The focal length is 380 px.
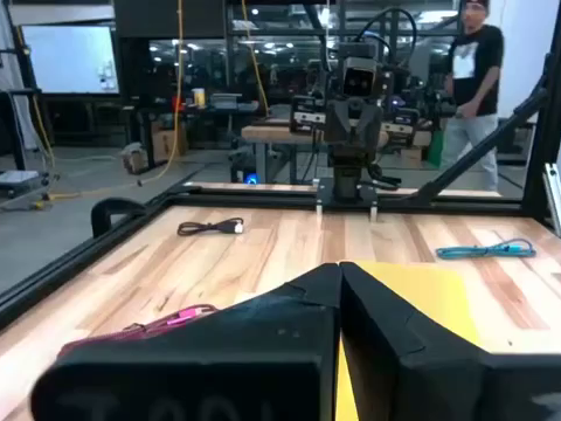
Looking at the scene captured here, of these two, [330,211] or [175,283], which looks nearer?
[175,283]

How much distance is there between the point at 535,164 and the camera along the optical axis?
67.7 centimetres

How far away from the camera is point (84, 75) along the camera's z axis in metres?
4.901

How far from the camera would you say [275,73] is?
4.619 meters

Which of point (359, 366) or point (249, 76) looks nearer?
point (359, 366)

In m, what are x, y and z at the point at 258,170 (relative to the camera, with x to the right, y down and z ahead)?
(-0.129, -0.247, 2.339)

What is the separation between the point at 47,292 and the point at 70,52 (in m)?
5.339

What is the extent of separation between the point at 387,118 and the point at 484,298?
0.916ft

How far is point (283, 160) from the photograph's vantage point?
10.000ft

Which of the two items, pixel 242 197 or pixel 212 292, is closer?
pixel 212 292

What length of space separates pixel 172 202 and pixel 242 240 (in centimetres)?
25.0

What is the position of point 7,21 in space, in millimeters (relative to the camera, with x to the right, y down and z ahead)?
(-3236, -2243, 4669)

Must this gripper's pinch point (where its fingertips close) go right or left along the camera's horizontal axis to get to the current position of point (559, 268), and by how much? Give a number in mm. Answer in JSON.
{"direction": "right", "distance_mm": 378}

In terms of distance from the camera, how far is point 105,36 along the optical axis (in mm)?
4801

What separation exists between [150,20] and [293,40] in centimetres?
177.2

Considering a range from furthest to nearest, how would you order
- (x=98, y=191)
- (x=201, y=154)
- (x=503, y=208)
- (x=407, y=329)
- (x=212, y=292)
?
(x=201, y=154) > (x=98, y=191) > (x=503, y=208) > (x=212, y=292) > (x=407, y=329)

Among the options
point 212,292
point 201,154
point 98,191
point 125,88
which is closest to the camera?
point 212,292

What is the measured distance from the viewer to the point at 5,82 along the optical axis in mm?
4343

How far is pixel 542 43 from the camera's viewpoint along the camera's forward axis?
363.2 cm

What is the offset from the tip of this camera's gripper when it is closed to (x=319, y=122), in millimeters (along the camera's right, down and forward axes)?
(42, -151, 451)

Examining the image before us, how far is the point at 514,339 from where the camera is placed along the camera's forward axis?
36.8cm

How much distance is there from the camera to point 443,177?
71.6cm

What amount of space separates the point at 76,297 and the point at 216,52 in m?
4.863

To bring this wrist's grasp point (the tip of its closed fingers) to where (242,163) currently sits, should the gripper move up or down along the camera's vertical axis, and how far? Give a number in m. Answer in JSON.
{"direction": "up", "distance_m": 0.388}

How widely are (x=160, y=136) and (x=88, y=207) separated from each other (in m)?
1.919

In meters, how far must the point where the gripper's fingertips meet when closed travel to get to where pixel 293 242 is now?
0.511

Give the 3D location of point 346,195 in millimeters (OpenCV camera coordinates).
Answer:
(133, -29, 757)
